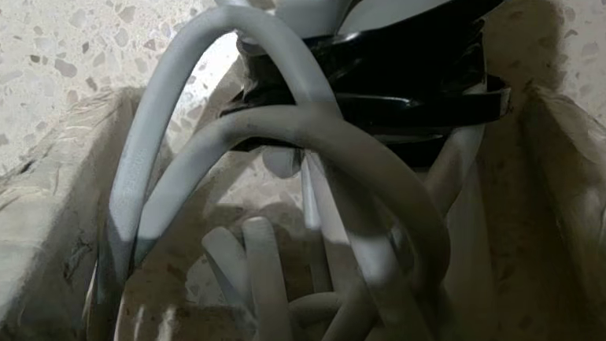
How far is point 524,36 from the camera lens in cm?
13.3

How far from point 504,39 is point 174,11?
0.296 feet

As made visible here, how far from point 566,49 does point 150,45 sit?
11.3 centimetres

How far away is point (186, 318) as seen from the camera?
0.144 meters

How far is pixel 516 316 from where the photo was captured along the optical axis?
0.479ft

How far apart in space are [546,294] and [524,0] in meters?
0.081

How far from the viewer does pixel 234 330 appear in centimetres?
14.2

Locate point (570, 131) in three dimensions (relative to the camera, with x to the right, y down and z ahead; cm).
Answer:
(5.6, -0.8, 10.7)

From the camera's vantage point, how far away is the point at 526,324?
5.76 inches

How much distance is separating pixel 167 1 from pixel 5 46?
49 mm

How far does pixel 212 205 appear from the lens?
0.450ft

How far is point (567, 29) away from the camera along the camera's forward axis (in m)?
0.133

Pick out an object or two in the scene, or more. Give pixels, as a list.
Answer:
- black tie (403, 79)
- bundled white cord (293, 126)

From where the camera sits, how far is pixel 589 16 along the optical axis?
0.434ft

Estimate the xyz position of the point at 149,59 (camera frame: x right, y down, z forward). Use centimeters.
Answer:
(-4.3, -3.1, 13.8)
